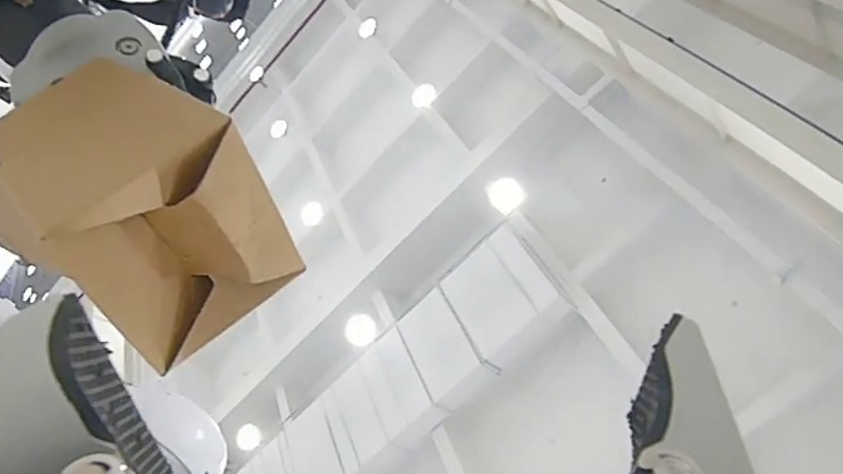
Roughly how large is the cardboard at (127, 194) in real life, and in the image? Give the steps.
Physical size: about 13.6 cm
Edges: (31, 98), (246, 313)
Size in pixels = sqrt((246 - 31)^2 + (313 - 98)^2) = 304 px
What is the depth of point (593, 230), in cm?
512.2
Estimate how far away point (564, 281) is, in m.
5.112
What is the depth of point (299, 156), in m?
7.516
